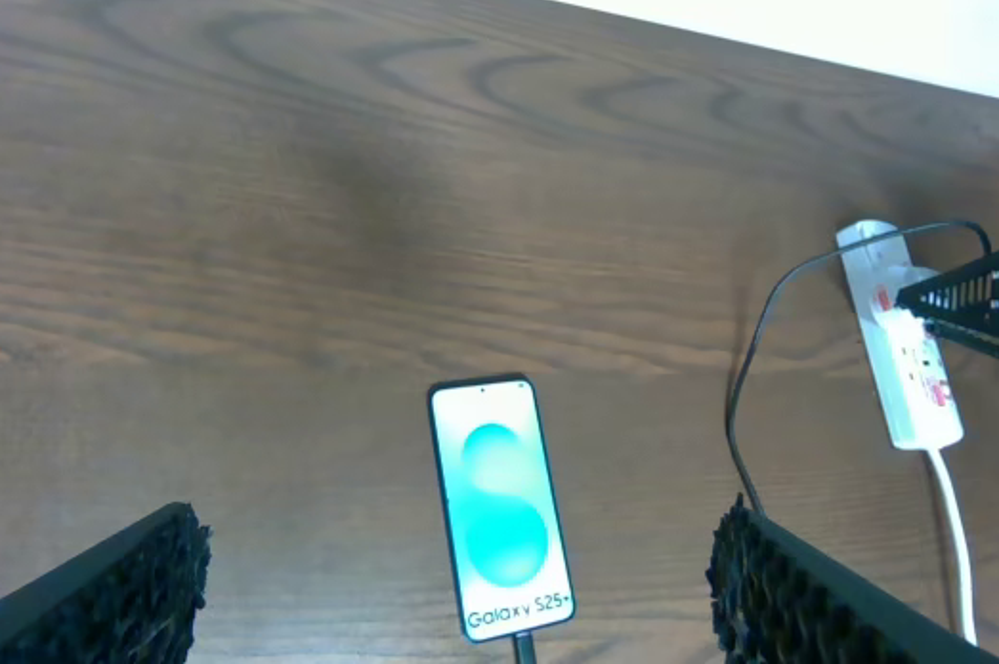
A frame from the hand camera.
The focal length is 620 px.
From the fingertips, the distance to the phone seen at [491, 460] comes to 12.5 inches.
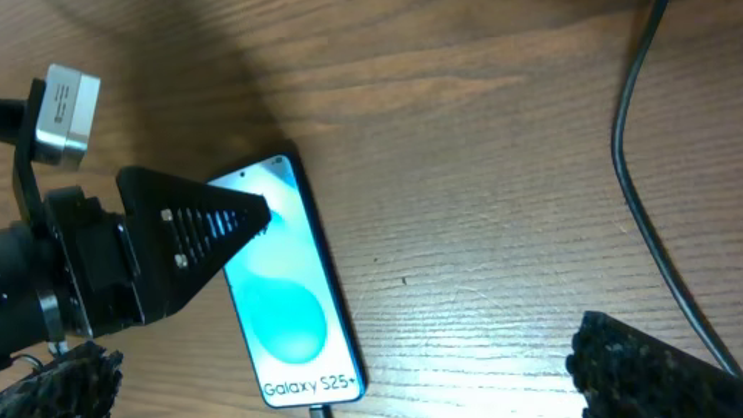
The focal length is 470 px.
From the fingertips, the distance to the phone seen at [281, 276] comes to 7.8 inches.
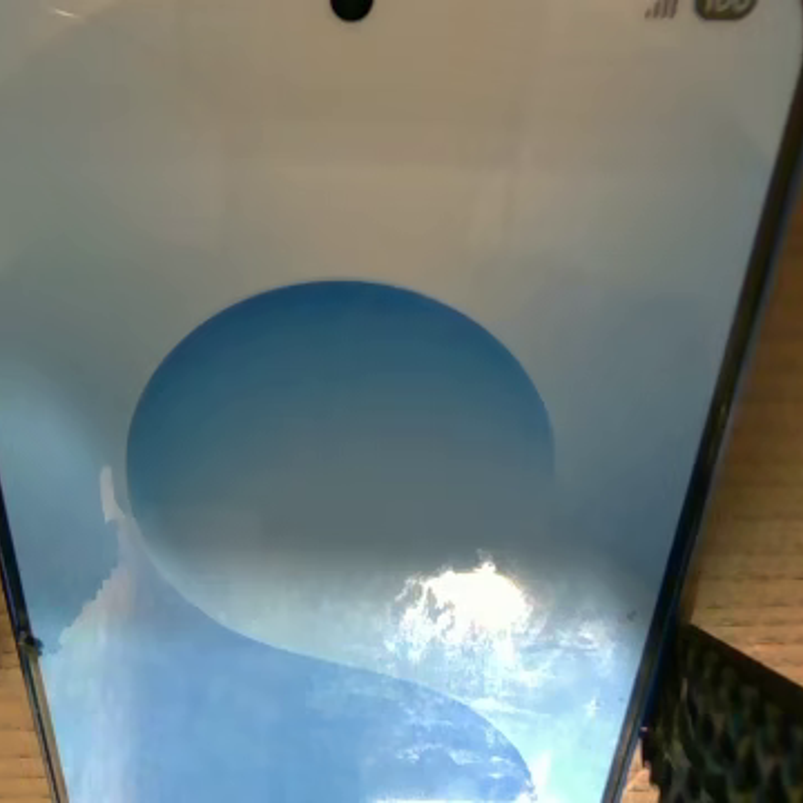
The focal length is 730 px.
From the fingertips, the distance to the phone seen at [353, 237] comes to 2.2 inches.
